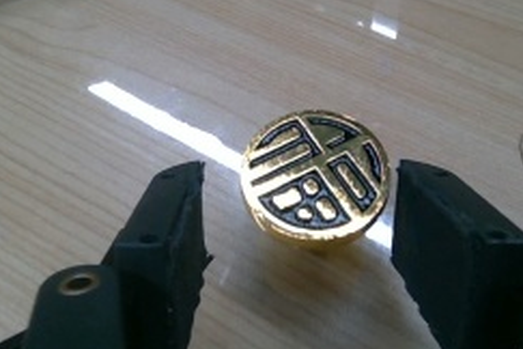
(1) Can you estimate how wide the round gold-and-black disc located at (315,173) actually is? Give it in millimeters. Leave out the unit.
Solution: 32
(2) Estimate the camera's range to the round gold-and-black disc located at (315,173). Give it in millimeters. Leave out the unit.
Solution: 103
